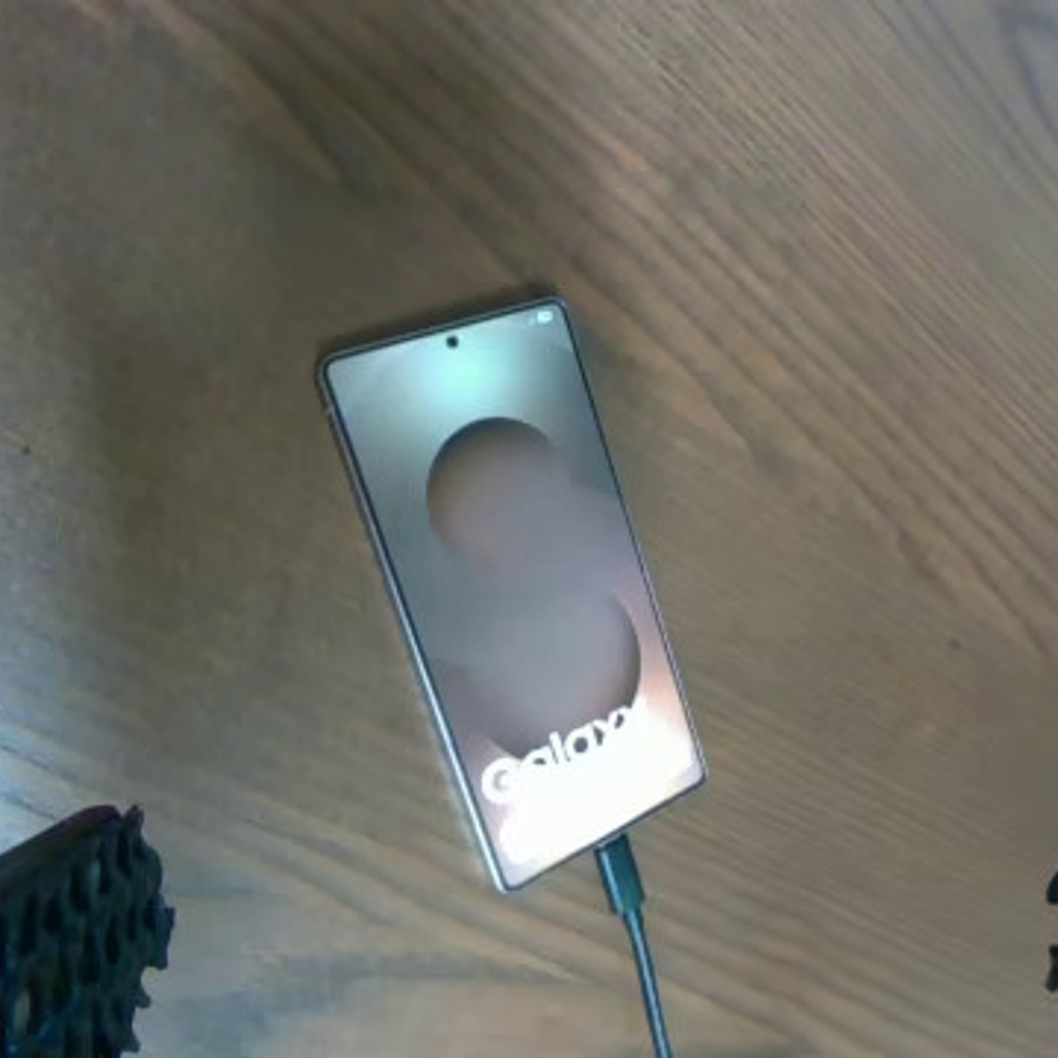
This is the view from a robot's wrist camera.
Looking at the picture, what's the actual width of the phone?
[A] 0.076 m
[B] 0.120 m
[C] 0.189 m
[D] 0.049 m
A
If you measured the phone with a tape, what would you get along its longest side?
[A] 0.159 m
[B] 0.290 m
A
